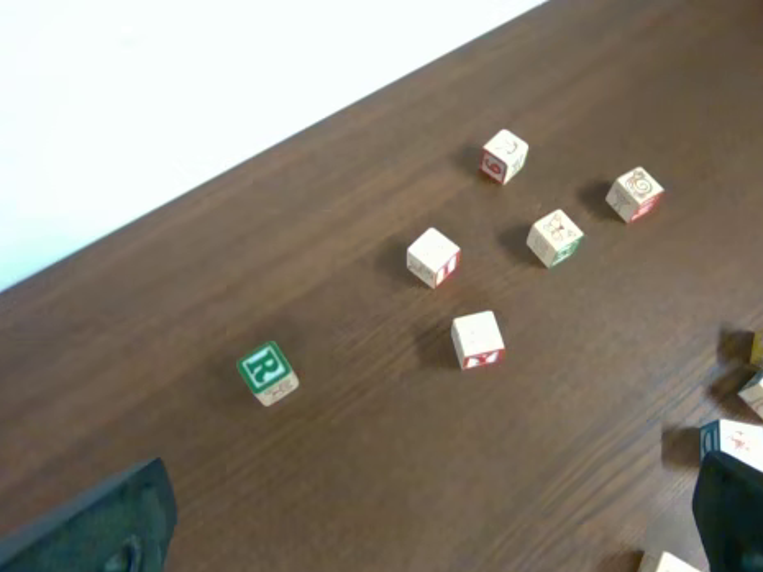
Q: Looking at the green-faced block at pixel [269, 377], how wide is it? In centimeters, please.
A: The green-faced block at pixel [269, 377]: about 3.0 cm.
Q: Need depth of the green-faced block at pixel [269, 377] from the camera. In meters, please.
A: Maybe 0.369 m.
